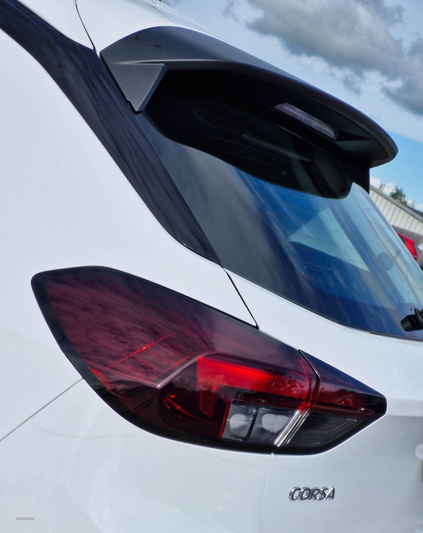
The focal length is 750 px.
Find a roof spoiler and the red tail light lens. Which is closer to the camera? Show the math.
Roof spoiler: pixel (277, 88), depth ≈ 143.7 cm
Red tail light lens: pixel (197, 368), depth ≈ 112.7 cm
Compare the depths: 112.7 < 143.7
Closer: red tail light lens
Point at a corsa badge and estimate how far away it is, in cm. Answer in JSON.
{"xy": [311, 493], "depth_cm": 117.4}
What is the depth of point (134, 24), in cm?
139.5
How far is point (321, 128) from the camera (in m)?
1.600
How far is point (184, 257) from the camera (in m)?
1.174
